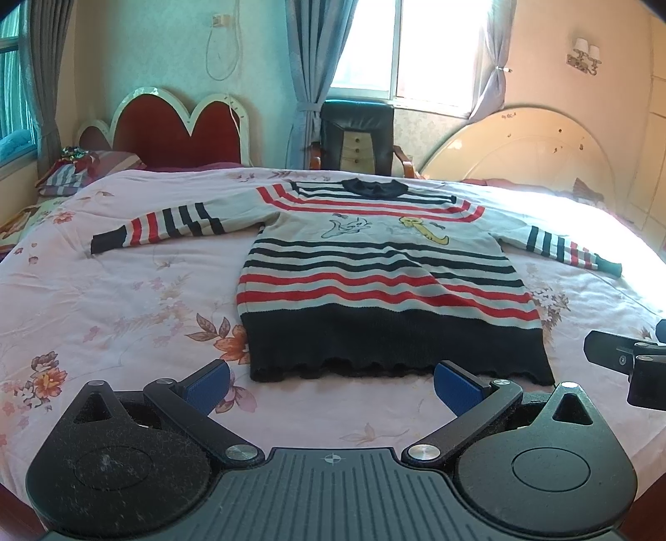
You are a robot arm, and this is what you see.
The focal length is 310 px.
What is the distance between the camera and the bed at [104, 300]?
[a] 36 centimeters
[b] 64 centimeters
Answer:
[a] 36 centimeters
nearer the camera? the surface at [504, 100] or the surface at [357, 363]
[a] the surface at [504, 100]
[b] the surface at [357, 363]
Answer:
[b] the surface at [357, 363]
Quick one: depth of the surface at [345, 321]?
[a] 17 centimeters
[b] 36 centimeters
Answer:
[b] 36 centimeters
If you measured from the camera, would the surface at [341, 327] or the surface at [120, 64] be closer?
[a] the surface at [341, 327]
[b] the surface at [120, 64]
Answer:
[a] the surface at [341, 327]
